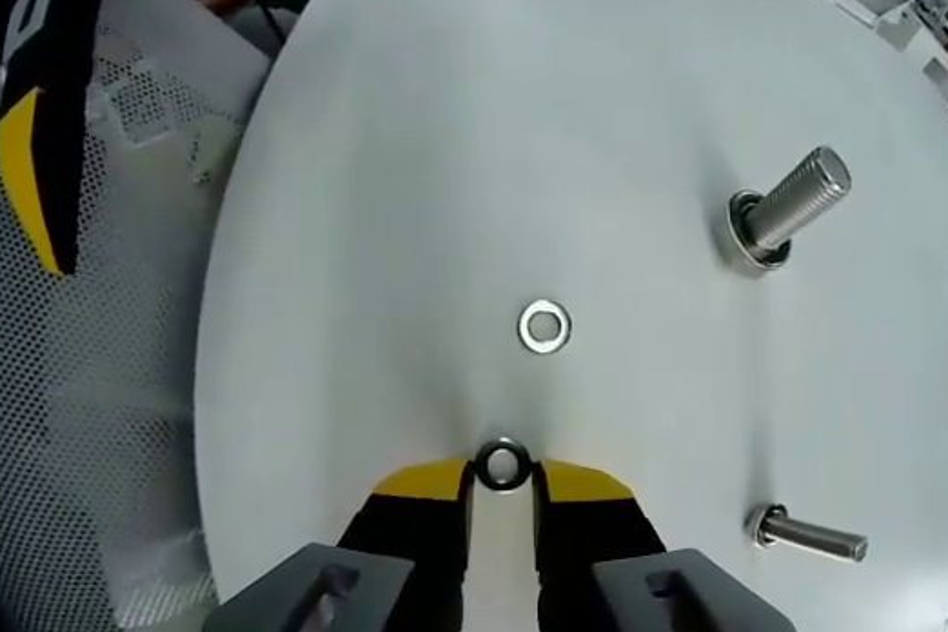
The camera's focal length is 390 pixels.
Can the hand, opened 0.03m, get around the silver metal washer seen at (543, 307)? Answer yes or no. yes
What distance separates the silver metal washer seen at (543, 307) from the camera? 13.7cm
